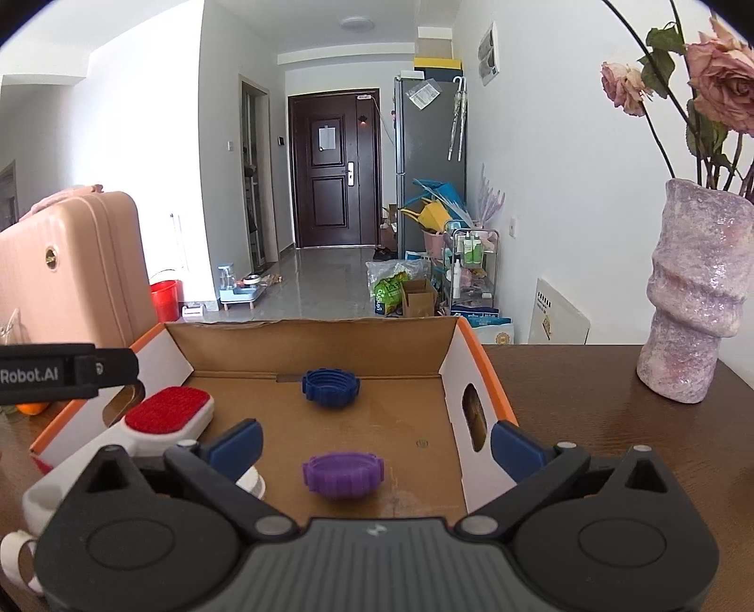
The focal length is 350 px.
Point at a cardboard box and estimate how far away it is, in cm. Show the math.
Location: (420, 296)
Opposite edges: (402, 299), (437, 297)
Size in the image = √((437 - 402)² + (299 - 297)²) = 35 px
Real size ≈ 21.0 cm
Depth = focal length · real size / size in the image = 350 · 21.0 / 35 = 210.0 cm
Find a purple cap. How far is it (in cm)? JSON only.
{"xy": [336, 474], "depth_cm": 22.0}
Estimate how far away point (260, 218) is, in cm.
355.8
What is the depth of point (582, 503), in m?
0.057
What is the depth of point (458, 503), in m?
0.222
